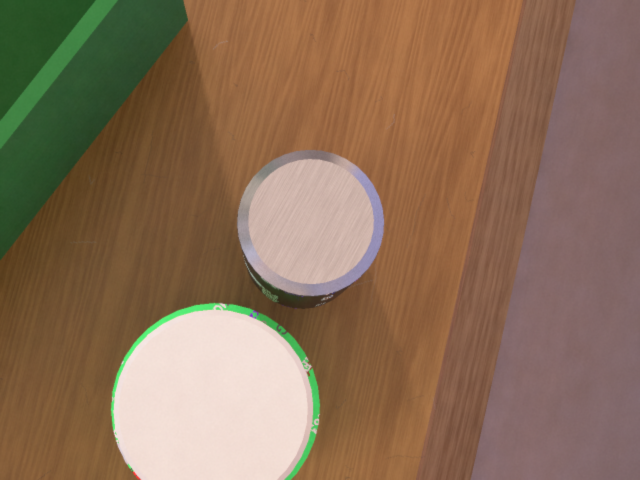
(1) I'm wondering how far point 121,471 is from the can at 309,227.
[A] 73.5 centimeters
[B] 36.8 centimeters
[C] 9.2 centimeters
[D] 18.5 centimeters
Solution: D
(2) Tell me the distance between the camera and the can at 309,227.
[A] 15.2 centimeters
[B] 45.9 centimeters
[C] 26.4 centimeters
Solution: B
(3) Which is the closer of the two, point 544,441 or point 144,1?
[A] point 544,441
[B] point 144,1
Solution: B
